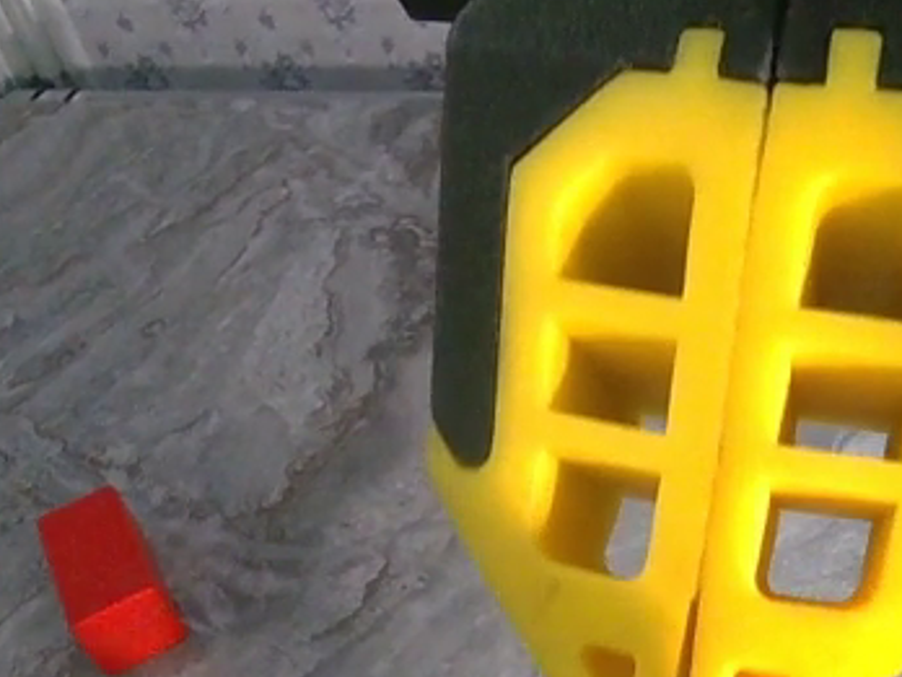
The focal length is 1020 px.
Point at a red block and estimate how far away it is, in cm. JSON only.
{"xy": [125, 621], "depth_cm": 33.8}
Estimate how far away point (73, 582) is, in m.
0.34
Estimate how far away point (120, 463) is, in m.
0.42
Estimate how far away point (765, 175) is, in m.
0.08
